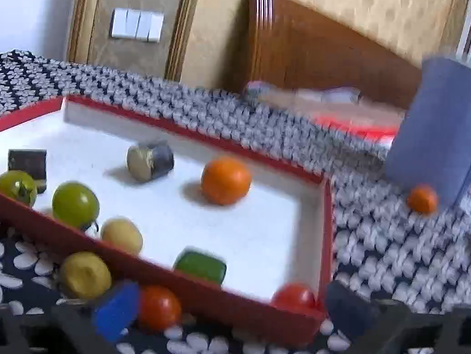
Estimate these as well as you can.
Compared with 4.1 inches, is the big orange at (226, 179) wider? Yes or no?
No
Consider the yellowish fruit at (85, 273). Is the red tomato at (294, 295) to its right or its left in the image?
Right
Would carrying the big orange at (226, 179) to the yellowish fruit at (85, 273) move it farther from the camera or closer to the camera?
Closer
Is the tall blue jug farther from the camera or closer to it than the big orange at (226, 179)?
Farther
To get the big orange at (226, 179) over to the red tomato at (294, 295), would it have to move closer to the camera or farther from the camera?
Closer
